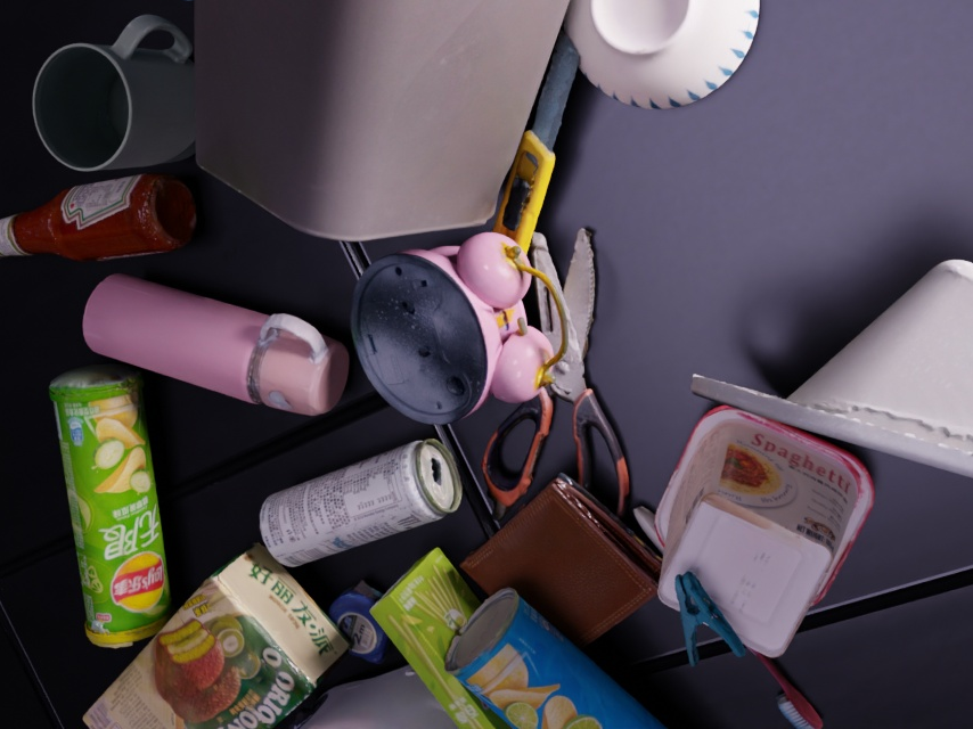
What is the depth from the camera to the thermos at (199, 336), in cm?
76.9
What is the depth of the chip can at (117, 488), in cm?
84.1
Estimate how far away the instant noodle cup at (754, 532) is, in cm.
62.6
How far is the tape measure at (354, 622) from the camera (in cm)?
80.2
